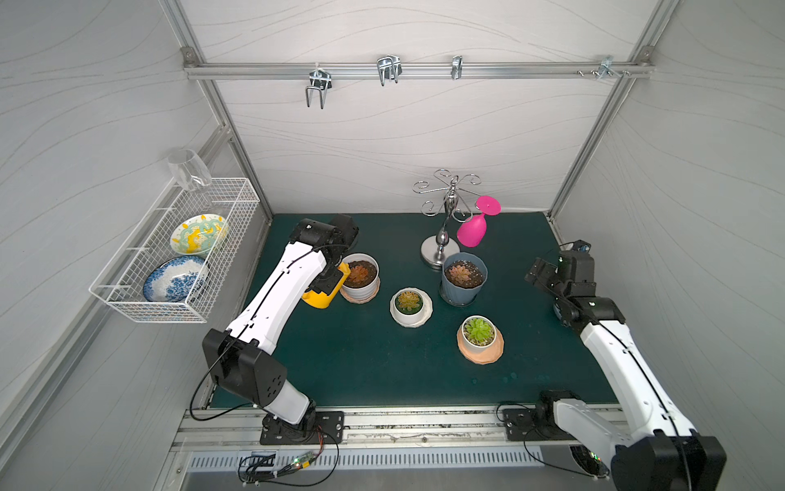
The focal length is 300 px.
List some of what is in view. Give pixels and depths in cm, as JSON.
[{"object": "silver glass hanger stand", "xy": [440, 250], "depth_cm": 109.4}, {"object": "white wire basket", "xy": [172, 268], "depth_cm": 63.4}, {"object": "pink wine glass", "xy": [472, 232], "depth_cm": 96.5}, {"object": "small white pot succulent", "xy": [412, 307], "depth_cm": 89.6}, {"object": "clear glass cup", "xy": [183, 163], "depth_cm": 64.3}, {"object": "blue-grey pot pink succulent", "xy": [464, 273], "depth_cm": 93.1}]
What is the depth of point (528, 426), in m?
0.749
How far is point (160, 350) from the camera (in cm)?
70.0
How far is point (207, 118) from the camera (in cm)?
89.2
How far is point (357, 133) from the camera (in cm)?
98.7
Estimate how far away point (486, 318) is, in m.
0.845
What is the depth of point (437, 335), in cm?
92.0
